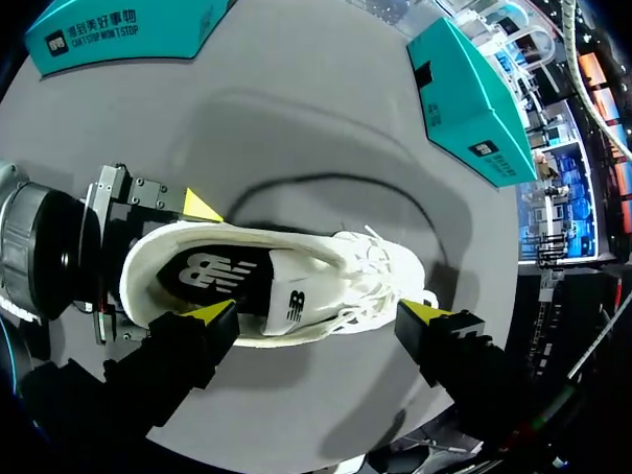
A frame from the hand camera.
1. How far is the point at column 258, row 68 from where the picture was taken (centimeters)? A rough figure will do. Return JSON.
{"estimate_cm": 22}
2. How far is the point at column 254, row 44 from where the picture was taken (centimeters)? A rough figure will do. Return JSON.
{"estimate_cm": 22}
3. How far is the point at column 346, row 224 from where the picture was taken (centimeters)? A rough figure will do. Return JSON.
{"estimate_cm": 26}
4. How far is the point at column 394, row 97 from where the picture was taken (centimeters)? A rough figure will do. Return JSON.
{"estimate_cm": 31}
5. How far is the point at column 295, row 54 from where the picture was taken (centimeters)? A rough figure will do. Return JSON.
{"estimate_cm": 24}
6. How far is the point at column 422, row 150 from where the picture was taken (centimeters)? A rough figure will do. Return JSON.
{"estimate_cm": 33}
